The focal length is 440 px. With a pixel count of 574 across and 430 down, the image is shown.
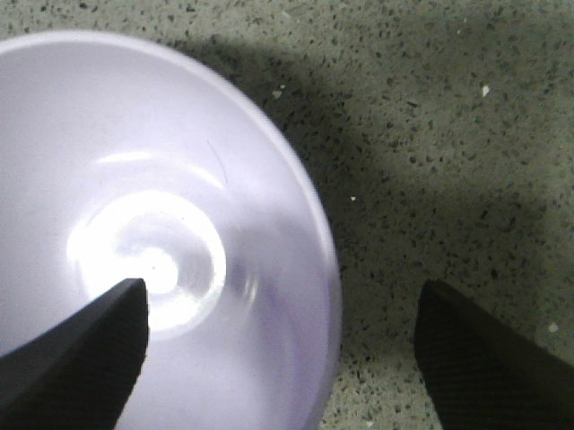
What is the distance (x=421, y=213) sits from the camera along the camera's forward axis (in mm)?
160

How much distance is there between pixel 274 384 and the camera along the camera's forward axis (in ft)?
0.43

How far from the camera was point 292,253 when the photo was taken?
0.438ft

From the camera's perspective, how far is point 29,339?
150 millimetres

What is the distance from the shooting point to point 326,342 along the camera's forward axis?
0.11 meters

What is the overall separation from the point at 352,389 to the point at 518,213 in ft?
0.28

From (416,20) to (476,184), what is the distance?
62mm

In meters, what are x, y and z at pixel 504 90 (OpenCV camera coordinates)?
(0.076, -0.039, 0.157)

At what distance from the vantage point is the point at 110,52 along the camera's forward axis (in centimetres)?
11.4

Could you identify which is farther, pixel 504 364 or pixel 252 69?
pixel 252 69

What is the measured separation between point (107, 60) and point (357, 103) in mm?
85

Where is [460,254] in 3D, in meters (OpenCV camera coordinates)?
(0.062, 0.019, 0.160)

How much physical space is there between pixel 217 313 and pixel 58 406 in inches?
3.32

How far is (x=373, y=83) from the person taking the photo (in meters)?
0.16

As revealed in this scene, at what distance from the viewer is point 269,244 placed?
0.15 m

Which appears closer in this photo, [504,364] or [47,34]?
[504,364]

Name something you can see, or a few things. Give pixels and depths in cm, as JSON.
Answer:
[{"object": "bowl", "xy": [179, 179], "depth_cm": 15.7}]
